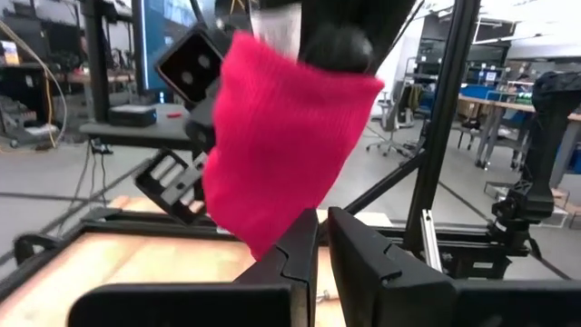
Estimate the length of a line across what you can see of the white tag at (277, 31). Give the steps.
True size ≈ 1.8 cm
Opposite edges: (253, 31), (300, 31)
Size in pixels = 300 − 253 = 47 px
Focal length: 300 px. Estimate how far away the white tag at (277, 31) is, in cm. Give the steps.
Distance from the camera = focal length × true size / size in pixels = 300 × 1.8 / 47 = 11.5 cm
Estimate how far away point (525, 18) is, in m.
4.448
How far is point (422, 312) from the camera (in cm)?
4.2
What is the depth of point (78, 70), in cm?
417.5
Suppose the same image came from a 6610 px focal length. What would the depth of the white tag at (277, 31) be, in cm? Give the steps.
Distance from the camera = focal length × true size / size in pixels = 6610 × 1.8 / 47 = 253.1 cm
